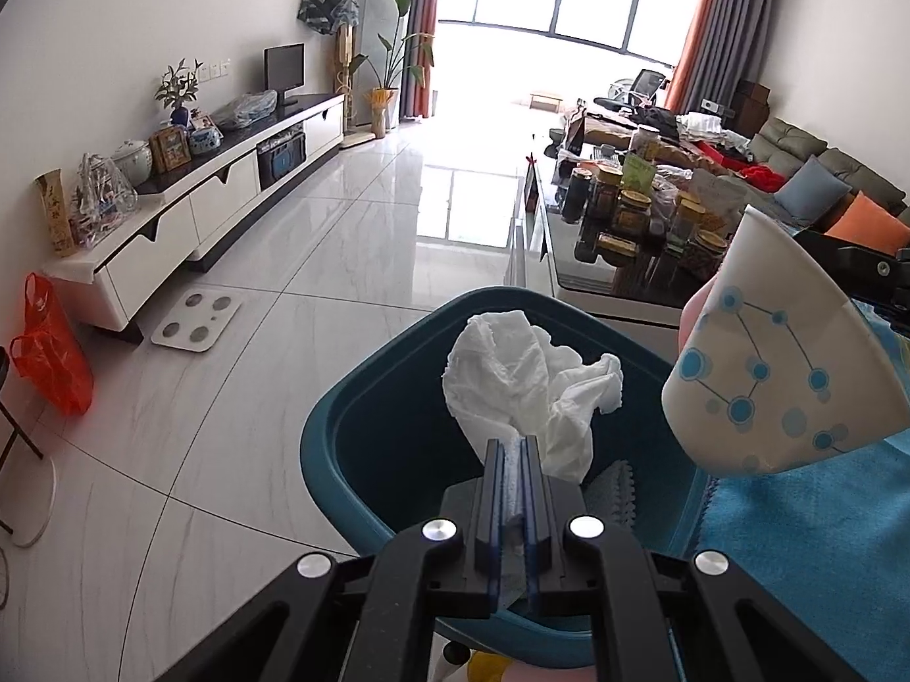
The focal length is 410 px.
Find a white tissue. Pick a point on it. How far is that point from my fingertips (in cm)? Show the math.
Where the fingertips would meet: at (510, 452), depth: about 13.1 cm
White tissue: at (510, 386), depth: about 13.7 cm
Forward = object depth - fingertip depth = 13.7 - 13.1 = 0.6 cm
Right of the fingertips: about 0.0 cm
Down from the fingertips: about -2.1 cm
Total distance = sqrt(forward^2 + right^2 + down^2) = sqrt(0.6^2 + 0.0^2 + (-2.1)^2) = 2.2 cm
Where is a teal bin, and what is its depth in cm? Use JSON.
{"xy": [381, 445], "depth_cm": 23.7}
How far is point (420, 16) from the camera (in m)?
2.458
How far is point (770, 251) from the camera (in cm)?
10.0
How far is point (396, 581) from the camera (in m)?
0.060
